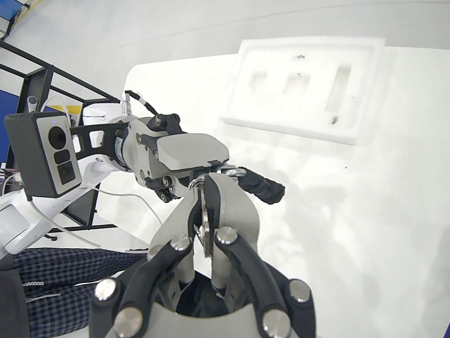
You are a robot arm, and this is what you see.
Query: What's the white foam tray's width in centimetres? Round it.
Result: 21
Query: Figure out the length of the white foam tray. Use centimetres. Round it.
Result: 30
Query: Need depth of the white foam tray from the camera. Use centimetres. Round it.
Result: 40
